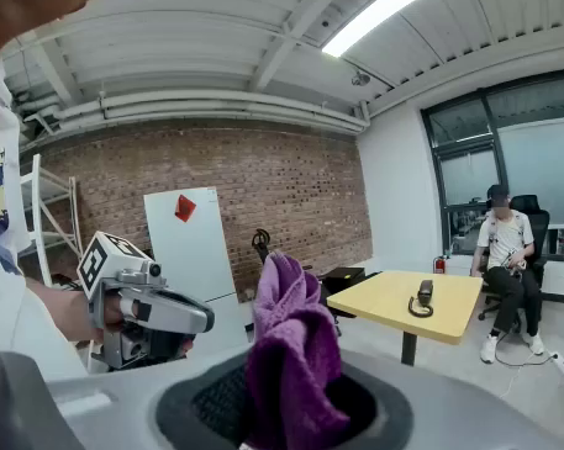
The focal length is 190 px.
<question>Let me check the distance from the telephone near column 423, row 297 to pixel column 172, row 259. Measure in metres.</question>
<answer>1.46 metres</answer>
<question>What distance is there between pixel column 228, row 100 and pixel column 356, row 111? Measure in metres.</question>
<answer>2.08 metres</answer>
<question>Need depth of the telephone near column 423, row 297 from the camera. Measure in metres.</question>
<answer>0.57 metres</answer>
